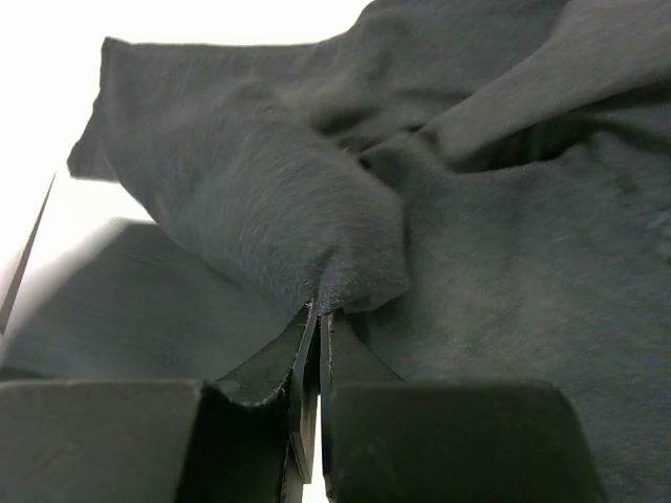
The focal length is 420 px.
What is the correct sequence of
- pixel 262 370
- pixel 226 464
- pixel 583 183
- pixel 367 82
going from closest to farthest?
pixel 226 464
pixel 262 370
pixel 583 183
pixel 367 82

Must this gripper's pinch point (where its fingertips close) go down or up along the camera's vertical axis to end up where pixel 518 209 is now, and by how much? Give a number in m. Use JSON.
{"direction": "up", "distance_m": 0.041}

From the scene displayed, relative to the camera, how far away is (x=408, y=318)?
0.218 meters

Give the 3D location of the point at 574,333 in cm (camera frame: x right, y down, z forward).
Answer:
(11.2, 3.8, 19.5)

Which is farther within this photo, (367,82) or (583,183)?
(367,82)

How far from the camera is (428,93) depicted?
27.1cm

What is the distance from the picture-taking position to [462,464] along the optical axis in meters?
0.030

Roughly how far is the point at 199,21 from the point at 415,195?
415 mm

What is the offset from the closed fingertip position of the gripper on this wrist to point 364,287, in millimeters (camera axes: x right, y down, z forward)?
(15, -7, 6)

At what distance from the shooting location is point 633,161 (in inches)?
7.33

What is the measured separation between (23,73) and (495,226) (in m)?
0.696

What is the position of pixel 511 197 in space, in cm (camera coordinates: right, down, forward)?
(8.5, -2.8, 20.2)

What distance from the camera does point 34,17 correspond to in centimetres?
58.2

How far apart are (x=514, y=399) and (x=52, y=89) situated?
0.778m

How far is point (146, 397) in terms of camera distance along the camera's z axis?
0.109 ft

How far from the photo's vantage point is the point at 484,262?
0.206m

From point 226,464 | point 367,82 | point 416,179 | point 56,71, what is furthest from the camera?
point 56,71

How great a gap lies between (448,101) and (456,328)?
0.144 metres

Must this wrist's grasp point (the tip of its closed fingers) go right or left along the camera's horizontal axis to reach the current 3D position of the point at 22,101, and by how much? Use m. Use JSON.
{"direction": "left", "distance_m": 0.451}

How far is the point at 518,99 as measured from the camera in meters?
0.199

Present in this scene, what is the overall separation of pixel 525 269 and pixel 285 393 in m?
0.165

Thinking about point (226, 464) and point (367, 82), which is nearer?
point (226, 464)

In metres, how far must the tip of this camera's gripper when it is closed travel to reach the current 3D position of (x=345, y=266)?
0.017

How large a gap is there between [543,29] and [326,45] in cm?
16.4

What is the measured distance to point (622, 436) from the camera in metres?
0.187

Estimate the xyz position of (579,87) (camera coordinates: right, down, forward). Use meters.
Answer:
(0.106, -0.073, 0.180)
